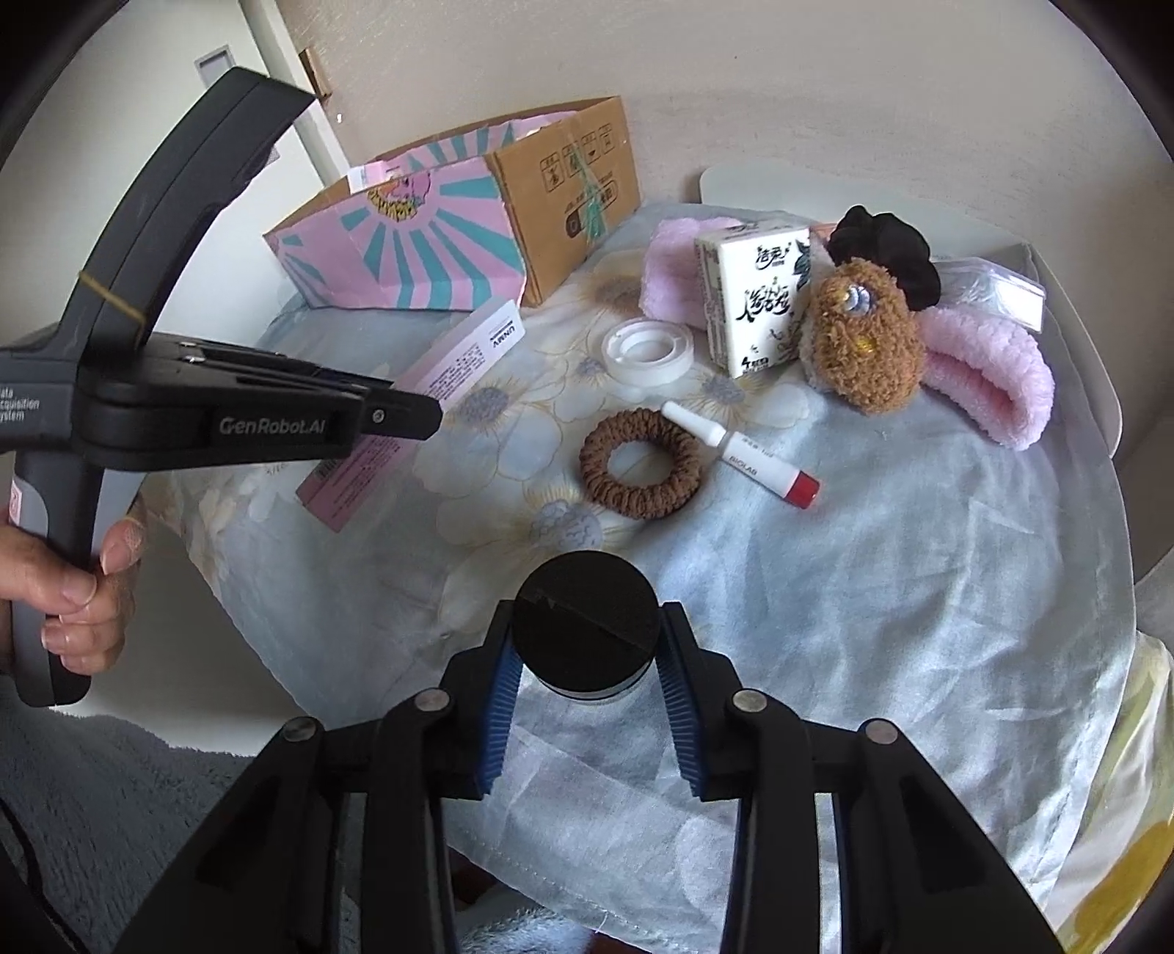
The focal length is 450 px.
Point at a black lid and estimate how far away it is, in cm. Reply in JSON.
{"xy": [584, 624], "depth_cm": 9.9}
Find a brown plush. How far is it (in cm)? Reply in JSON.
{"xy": [863, 345], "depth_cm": 13.4}
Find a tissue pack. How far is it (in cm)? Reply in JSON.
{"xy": [750, 293], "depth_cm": 15.3}
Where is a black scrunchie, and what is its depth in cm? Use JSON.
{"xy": [885, 238], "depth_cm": 15.0}
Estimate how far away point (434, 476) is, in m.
0.190
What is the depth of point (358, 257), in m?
0.269
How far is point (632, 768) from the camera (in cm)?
11.0
